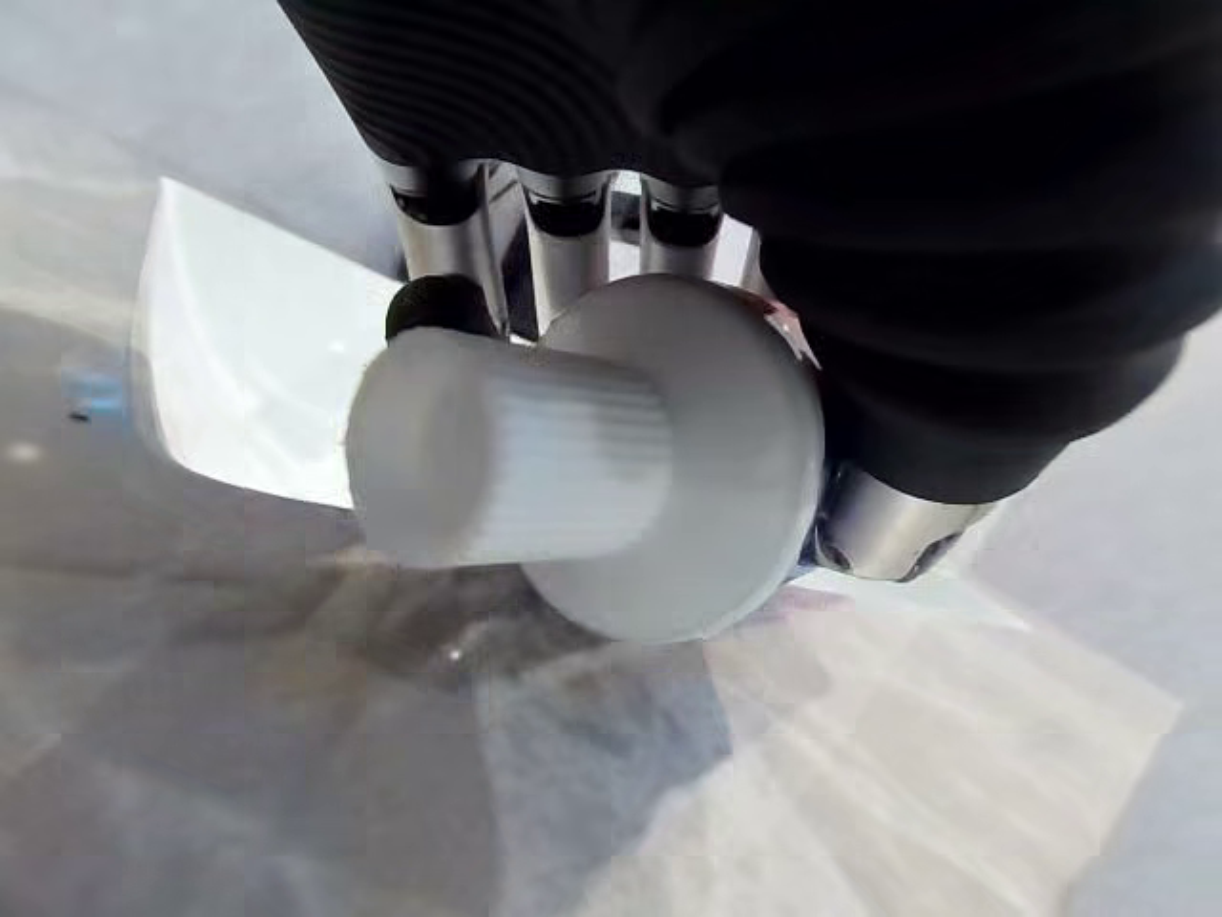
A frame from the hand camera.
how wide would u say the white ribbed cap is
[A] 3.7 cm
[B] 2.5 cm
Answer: [B] 2.5 cm
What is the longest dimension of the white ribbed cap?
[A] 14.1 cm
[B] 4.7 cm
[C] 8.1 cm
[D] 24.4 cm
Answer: [B] 4.7 cm
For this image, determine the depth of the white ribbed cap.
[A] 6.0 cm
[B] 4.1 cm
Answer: [A] 6.0 cm
